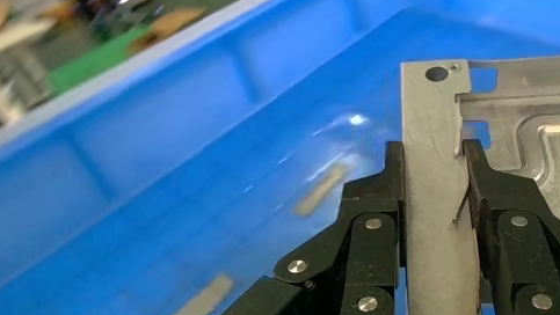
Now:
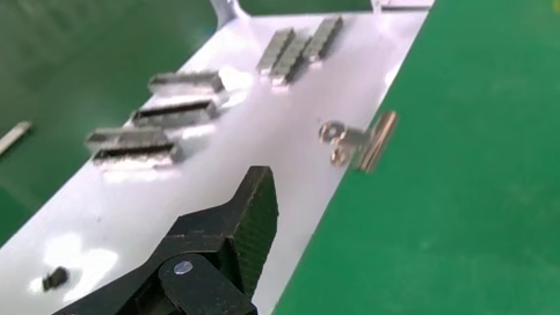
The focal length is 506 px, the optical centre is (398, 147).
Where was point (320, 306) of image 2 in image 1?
out of view
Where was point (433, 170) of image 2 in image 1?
out of view
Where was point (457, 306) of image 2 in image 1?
out of view
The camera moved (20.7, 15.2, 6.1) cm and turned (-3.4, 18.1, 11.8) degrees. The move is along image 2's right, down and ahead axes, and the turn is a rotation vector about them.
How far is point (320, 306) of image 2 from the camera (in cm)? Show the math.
Same point in image 1: out of view, so can't triangulate
Depth ≈ 34.6 cm
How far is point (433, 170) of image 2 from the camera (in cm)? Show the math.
Same point in image 1: out of view, so can't triangulate
Depth ≈ 41.5 cm
